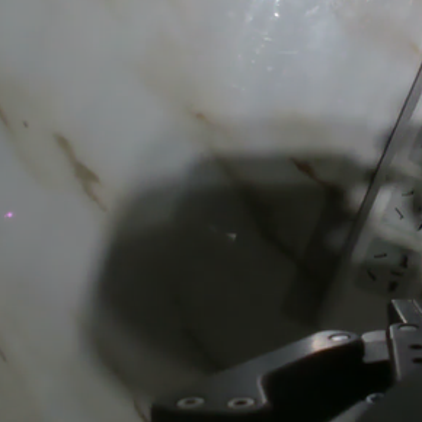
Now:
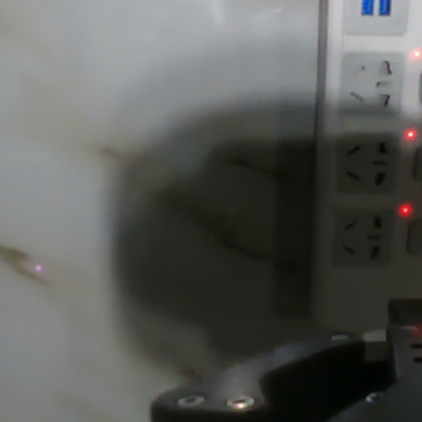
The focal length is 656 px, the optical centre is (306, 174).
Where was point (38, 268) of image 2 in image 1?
[103, 193]
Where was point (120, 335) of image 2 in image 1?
[144, 277]
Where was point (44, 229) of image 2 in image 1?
[121, 161]
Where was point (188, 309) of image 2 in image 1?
[210, 277]
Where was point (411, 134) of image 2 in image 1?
out of view
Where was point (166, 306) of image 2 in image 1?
[193, 267]
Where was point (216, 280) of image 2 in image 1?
[244, 261]
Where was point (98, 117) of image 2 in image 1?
[205, 85]
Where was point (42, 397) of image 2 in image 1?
[55, 307]
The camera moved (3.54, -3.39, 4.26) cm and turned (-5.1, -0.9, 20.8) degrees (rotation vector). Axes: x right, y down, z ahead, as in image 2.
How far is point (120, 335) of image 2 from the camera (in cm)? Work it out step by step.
Match in image 1: (144, 277)
Lens distortion: small
Without the rotation = (144, 277) rotated by (5.1, 0.9, -20.8) degrees = (193, 267)
Parallax in x = 193 - 120 = 73 px
Pixels from centre = 193 - 306 = -113 px
Depth = (focal length × move right - pixels from centre × move ahead) / parallax = (656 × 3.54 - (-113) × 4.26) / 73 = (2322.24 - (-481.38)) / 73 = 2803.62 / 73 = 38.4 cm
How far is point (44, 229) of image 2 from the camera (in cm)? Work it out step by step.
Match in image 1: (121, 161)
Lens distortion: small
Without the rotation = (121, 161) rotated by (5.1, 0.9, -20.8) degrees = (129, 169)
Parallax in x = 129 - 44 = 85 px
Pixels from centre = 129 - 306 = -177 px
Depth = (focal length × move right - pixels from centre × move ahead) / parallax = (656 × 3.54 - (-177) × 4.26) / 85 = (2322.24 - (-754.02)) / 85 = 3076.26 / 85 = 36.2 cm
